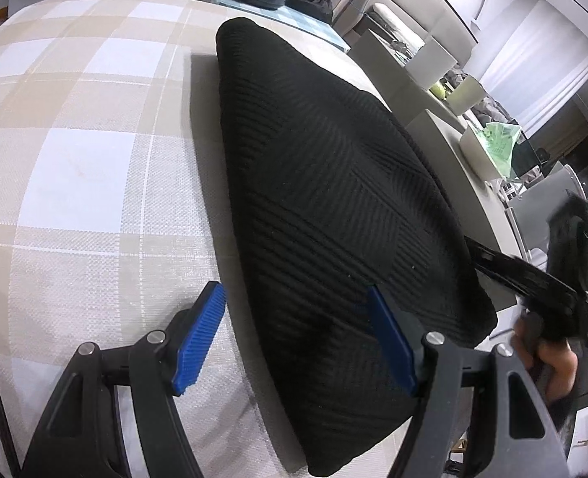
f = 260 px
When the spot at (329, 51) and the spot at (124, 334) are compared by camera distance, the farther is the spot at (329, 51).
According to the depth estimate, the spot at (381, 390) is 13.2 cm from the camera.
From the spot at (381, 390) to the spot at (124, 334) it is 15.1 cm.
